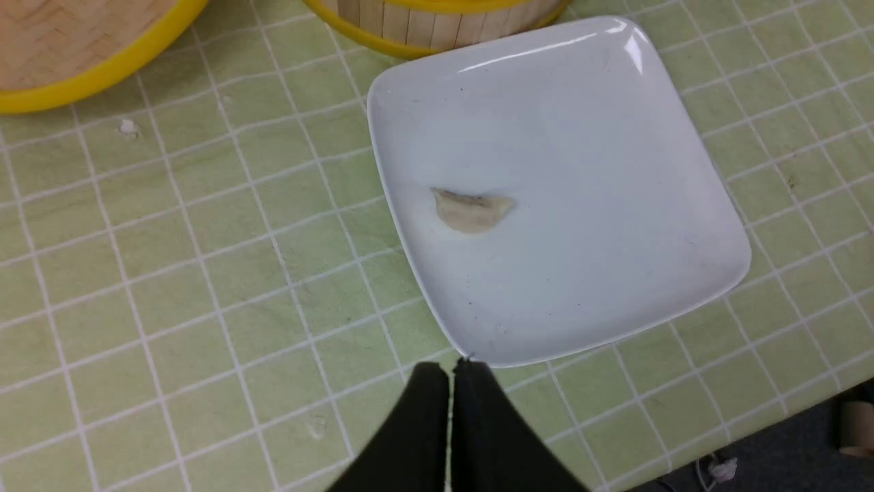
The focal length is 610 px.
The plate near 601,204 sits 44.4cm from the camera.
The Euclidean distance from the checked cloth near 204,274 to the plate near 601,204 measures 27.7cm.
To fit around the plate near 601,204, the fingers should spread 23.5cm.
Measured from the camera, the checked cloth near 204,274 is 40.4cm away.
